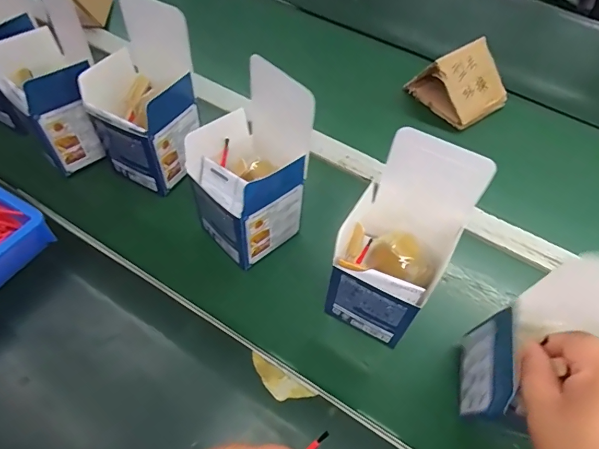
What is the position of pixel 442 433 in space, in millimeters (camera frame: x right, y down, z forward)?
(159, 232, 448)

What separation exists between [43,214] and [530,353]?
0.439m

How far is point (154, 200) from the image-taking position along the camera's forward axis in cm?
51.0

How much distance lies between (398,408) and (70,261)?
1.288 feet

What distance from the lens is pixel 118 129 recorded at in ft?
1.488

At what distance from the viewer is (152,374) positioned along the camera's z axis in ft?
1.390

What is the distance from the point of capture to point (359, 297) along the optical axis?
0.369m

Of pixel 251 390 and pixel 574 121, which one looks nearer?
pixel 251 390

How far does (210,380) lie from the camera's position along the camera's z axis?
1.410 feet

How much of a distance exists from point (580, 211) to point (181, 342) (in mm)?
602

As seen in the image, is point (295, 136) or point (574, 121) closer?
point (295, 136)

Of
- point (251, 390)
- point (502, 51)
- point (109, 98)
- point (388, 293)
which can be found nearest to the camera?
point (388, 293)

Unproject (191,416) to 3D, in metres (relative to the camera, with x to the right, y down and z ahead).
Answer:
(-0.113, 0.202, 0.434)

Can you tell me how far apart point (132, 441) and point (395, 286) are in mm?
321

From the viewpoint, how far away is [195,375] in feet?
1.401

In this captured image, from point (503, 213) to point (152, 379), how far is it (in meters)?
0.571

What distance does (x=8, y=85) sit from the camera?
474mm

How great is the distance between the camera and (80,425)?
1.374ft

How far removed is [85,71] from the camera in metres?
0.440

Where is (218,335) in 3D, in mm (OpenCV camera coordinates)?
(-81, 113, 420)

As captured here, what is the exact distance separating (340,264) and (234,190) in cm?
13.1

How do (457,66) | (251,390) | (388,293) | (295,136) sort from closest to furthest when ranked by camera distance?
1. (388,293)
2. (295,136)
3. (251,390)
4. (457,66)

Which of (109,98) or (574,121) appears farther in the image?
(574,121)
